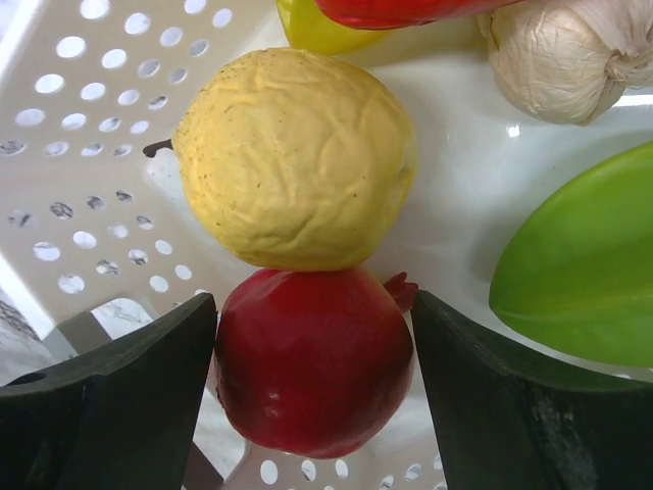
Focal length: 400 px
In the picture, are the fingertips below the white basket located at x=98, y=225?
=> Yes.
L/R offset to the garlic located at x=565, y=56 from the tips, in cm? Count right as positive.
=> 6.9
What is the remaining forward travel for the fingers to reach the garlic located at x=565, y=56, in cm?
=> 2.5
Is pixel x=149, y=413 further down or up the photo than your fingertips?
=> Down.
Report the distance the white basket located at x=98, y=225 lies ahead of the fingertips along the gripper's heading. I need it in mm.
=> 35
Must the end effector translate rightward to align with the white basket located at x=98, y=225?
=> No.
